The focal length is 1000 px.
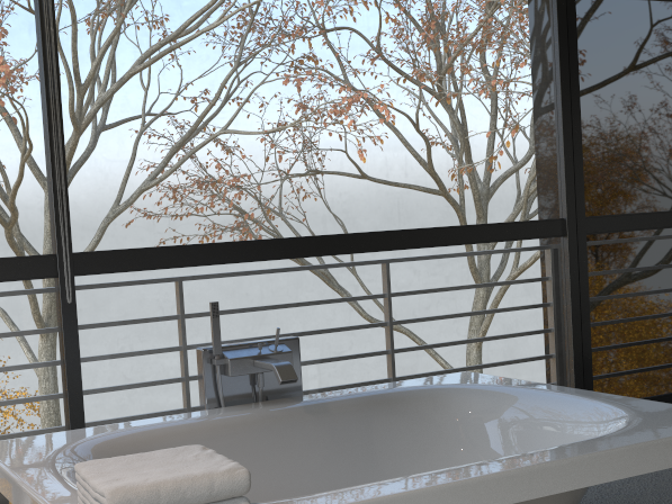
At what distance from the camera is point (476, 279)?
1967 centimetres

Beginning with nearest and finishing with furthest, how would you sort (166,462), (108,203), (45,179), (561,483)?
1. (166,462)
2. (561,483)
3. (108,203)
4. (45,179)

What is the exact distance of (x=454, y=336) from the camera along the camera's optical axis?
21.7ft

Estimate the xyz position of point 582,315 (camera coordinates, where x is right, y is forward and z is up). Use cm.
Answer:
(124, 516, -32)

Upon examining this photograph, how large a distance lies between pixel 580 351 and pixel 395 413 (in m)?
1.83

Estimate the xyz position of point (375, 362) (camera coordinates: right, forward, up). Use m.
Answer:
(0.24, 6.16, -0.68)

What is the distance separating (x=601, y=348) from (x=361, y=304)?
1.57m

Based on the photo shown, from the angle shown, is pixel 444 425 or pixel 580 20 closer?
pixel 444 425

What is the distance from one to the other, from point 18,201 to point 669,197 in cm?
326

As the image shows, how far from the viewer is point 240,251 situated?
421 cm

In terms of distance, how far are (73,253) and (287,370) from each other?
3.39 feet

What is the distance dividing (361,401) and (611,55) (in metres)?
2.28

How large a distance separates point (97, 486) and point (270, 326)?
12.3 ft

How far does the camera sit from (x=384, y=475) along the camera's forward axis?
354cm

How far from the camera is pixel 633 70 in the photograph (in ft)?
15.7

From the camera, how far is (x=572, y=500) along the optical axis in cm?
294

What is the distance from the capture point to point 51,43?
12.4ft

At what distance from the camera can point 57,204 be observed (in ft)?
12.4

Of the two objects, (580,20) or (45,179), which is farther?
(45,179)

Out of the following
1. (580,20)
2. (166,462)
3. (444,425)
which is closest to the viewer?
(166,462)

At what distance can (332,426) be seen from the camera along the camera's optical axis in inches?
139

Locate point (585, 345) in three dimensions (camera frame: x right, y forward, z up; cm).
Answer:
(125, 515, -48)

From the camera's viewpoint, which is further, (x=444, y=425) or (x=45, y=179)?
(x=45, y=179)
